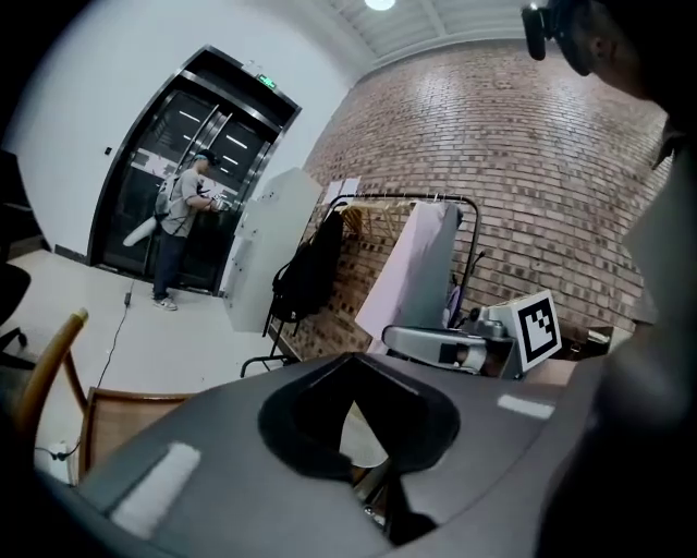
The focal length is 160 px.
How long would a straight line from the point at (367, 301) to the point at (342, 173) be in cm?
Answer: 156 centimetres
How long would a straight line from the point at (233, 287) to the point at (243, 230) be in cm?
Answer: 67 centimetres
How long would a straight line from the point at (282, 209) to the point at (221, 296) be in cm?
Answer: 146 centimetres
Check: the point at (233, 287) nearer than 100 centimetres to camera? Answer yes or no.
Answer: no
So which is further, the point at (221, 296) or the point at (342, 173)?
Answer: the point at (221, 296)
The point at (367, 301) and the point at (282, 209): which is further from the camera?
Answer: the point at (282, 209)
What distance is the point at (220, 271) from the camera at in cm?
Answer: 180 centimetres
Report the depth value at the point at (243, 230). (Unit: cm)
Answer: 140 centimetres
